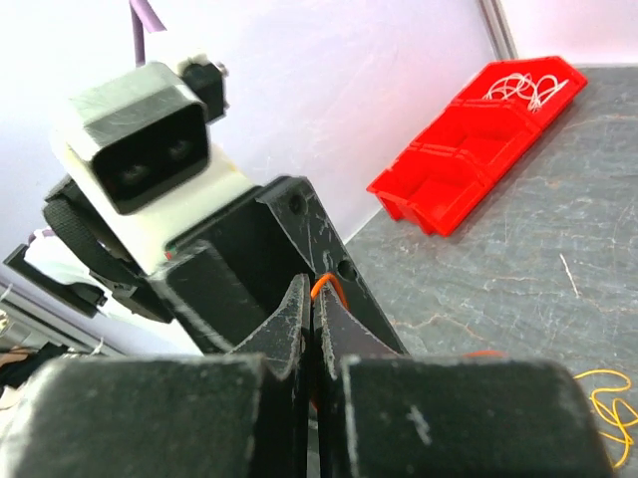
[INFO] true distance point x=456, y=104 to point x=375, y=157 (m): 0.186
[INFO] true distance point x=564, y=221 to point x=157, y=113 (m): 0.554
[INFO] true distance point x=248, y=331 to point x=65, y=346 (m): 0.699
